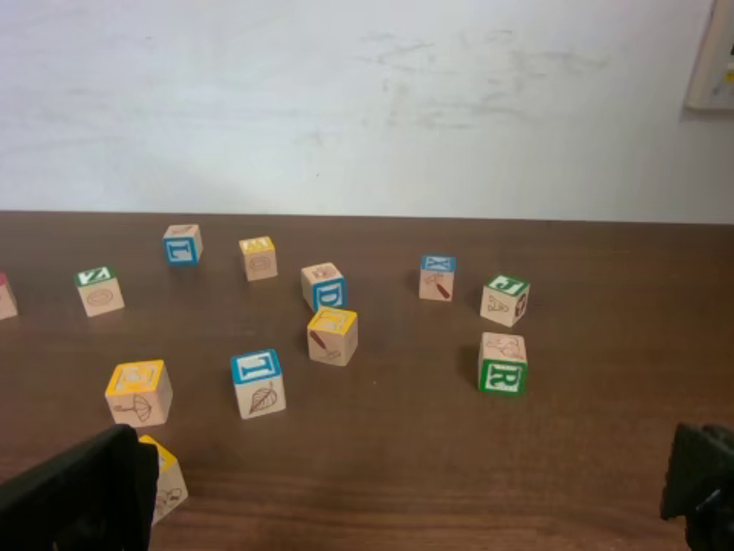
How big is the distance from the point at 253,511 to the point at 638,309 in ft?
1.207

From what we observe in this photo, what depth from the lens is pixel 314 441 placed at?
31.7 centimetres

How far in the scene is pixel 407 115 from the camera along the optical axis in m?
0.569

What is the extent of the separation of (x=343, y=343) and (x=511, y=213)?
0.347 metres

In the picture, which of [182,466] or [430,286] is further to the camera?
[430,286]

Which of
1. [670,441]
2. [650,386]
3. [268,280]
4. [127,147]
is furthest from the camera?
[127,147]

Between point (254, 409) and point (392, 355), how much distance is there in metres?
0.113

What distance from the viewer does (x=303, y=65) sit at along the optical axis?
54.9 centimetres

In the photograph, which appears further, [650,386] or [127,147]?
[127,147]

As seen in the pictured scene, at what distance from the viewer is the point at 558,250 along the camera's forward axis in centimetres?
55.1

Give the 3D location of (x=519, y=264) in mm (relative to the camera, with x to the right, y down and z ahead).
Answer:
(162, -12, 522)

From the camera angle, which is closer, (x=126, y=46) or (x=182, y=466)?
(x=182, y=466)

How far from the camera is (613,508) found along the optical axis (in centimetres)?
27.0

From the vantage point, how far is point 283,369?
1.244 ft

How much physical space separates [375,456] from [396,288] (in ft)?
0.662

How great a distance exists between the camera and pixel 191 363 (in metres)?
0.387

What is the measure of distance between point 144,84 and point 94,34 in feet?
0.222

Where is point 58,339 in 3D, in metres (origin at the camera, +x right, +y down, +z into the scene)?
(-0.253, 0.052, 0.415)

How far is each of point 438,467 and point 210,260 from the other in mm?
342

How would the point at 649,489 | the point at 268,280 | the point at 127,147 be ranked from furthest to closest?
the point at 127,147 > the point at 268,280 > the point at 649,489

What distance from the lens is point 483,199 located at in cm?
61.5

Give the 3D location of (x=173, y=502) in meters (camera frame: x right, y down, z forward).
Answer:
(-0.106, 0.125, 0.276)

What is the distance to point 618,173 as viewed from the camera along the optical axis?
0.589 metres
